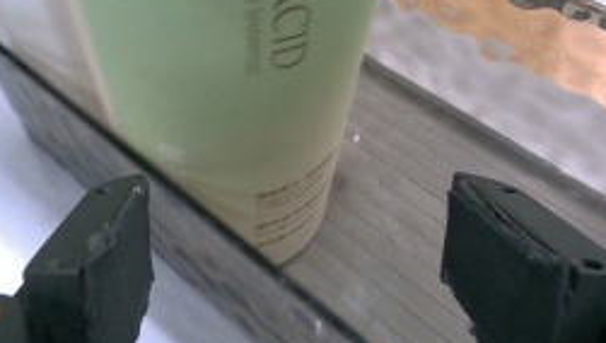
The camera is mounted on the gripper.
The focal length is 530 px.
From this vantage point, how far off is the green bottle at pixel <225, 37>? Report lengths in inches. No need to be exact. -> The distance from the camera to the green bottle at pixel <225, 37> comes out to 4 inches.
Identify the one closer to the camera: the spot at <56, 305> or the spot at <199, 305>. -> Comparing the spot at <56, 305> and the spot at <199, 305>, the smaller distance from the camera belongs to the spot at <56, 305>.
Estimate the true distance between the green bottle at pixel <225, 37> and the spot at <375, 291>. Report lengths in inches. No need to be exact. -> The spot at <375, 291> lies at a distance from the green bottle at pixel <225, 37> of about 5 inches.
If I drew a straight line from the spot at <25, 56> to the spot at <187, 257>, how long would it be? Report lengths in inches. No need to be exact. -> The spot at <25, 56> and the spot at <187, 257> sit about 4 inches from each other.
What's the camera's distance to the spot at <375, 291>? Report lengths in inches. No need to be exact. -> From the lens, the spot at <375, 291> is about 8 inches away.
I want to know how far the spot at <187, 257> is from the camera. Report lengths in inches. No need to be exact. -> In camera coordinates, the spot at <187, 257> has a depth of 7 inches.
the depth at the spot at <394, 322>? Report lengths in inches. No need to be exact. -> The spot at <394, 322> appears at a camera distance of 8 inches.
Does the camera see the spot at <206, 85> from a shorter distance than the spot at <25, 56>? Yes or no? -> yes
